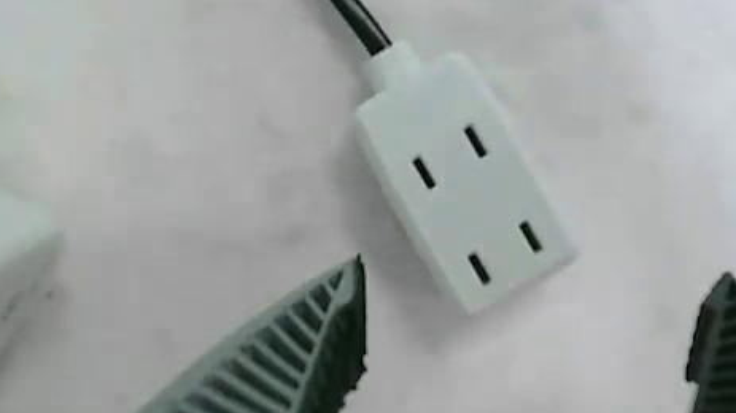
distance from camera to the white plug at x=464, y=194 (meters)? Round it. 0.15 m
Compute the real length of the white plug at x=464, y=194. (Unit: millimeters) 56 mm
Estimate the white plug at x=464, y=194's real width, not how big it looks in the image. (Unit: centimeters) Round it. 3 cm
